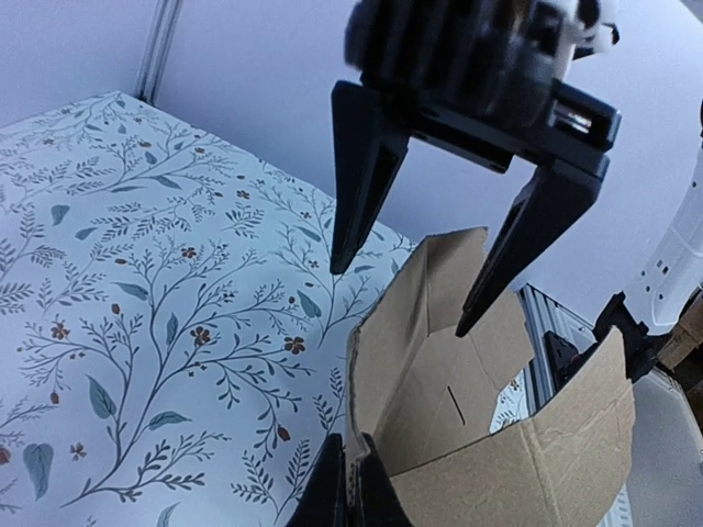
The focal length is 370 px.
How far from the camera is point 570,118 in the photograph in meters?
0.11

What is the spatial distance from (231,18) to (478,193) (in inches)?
18.16

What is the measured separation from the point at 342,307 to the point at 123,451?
230mm

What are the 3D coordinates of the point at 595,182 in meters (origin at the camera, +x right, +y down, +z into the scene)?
(0.080, -0.024, 0.102)

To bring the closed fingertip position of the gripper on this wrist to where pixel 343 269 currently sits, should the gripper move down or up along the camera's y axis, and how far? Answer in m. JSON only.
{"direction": "up", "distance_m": 0.047}

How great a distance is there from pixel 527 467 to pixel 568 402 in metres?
0.03

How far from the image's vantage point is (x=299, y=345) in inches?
11.66

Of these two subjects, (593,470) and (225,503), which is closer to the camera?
(593,470)

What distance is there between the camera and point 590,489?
0.358 ft

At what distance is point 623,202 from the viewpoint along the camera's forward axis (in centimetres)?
48.2

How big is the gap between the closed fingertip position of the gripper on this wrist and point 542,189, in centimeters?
9.9

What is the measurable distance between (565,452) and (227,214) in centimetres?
36.3

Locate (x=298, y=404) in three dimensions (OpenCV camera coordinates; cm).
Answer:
(-3.6, 10.6, 25.3)

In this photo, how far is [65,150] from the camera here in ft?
1.10

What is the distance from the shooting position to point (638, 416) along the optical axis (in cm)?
43.7

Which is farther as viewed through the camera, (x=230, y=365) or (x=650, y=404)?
(x=650, y=404)

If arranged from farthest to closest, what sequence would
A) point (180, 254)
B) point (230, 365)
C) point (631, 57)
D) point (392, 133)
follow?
point (631, 57) → point (180, 254) → point (230, 365) → point (392, 133)

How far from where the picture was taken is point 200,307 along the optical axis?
0.915 ft

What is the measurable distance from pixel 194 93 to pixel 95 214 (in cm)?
34.3

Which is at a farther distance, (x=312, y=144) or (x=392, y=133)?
(x=312, y=144)

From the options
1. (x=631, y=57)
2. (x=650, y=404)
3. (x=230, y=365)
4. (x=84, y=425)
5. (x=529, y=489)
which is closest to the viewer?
(x=529, y=489)

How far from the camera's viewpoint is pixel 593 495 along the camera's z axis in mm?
110

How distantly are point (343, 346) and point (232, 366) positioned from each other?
3.97 inches

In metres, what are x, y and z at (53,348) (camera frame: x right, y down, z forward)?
(-0.197, 0.061, 0.191)

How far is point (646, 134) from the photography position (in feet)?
1.39

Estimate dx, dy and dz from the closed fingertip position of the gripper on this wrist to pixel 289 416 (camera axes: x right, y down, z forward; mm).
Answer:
(-42, 58, 150)

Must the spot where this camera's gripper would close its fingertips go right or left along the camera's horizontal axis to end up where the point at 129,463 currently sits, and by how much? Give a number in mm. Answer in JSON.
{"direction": "left", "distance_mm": 127}
